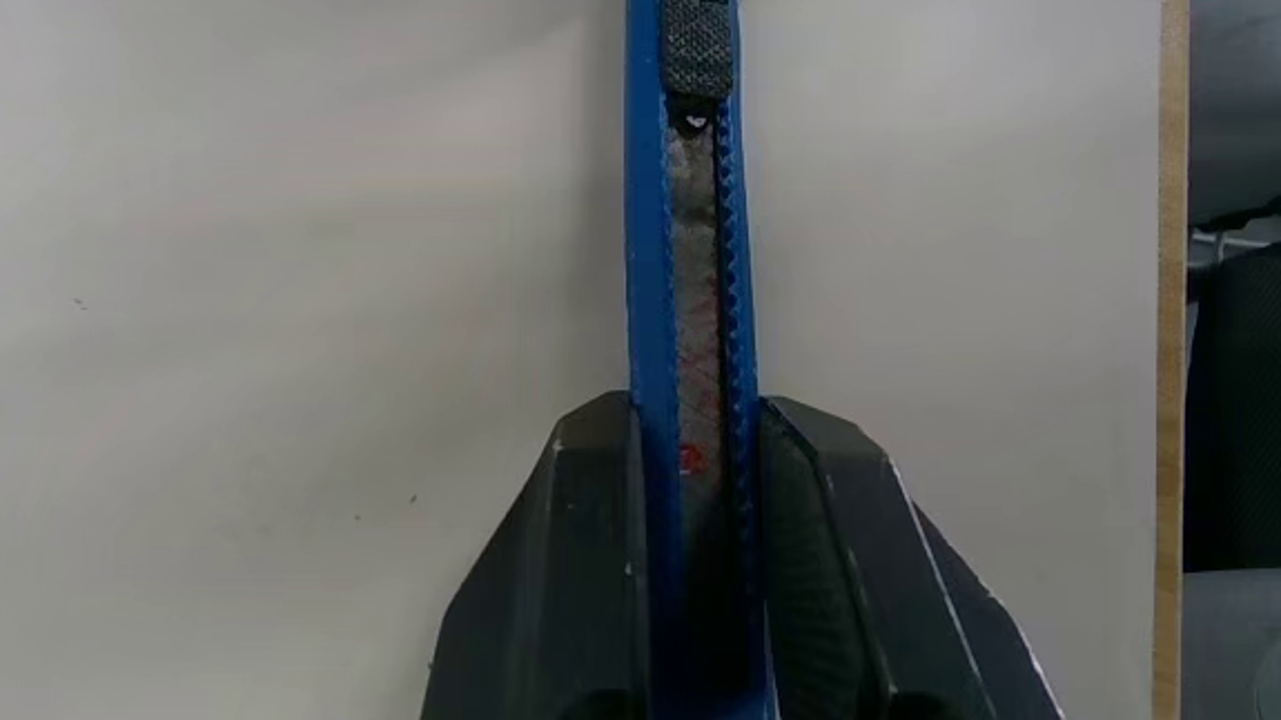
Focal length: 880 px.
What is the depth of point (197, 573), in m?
0.09
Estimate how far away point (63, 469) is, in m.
0.09
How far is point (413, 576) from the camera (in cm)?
9.3
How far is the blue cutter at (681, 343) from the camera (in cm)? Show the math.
Actual size ~ 1.4 cm
Endpoints: (630, 346), (754, 339)
Size in the image = sqrt((754 - 630)**2 + (346 - 339)**2) = 124 px
Distance = focal length * actual size / size in the image = 880 * 1.4 / 124 = 9.9 cm
